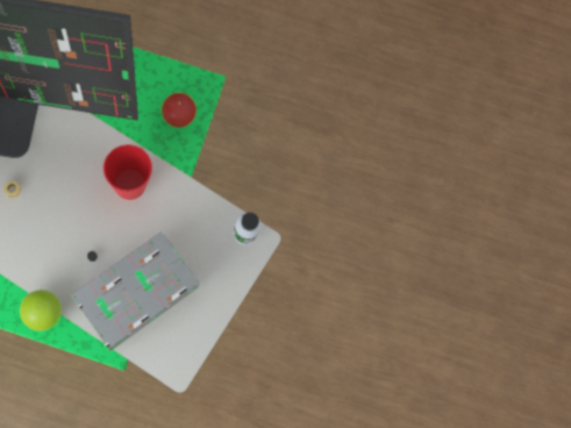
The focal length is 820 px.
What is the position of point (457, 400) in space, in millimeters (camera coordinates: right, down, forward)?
(441, 483, 2191)

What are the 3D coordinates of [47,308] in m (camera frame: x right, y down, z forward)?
(-0.389, 0.156, 1.309)

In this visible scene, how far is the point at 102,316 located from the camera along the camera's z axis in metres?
1.324

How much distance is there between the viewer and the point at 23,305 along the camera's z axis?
1.312 meters

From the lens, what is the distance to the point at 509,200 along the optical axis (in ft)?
7.703

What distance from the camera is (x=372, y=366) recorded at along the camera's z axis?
2.180 metres

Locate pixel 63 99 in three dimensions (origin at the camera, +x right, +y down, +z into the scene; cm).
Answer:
(-36.9, -19.1, 133.5)

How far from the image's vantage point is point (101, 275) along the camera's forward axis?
4.396 feet

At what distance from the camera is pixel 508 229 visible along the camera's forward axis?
2.326 m

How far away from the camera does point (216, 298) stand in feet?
4.647

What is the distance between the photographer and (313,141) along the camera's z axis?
90.88 inches

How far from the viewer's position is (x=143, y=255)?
4.456ft
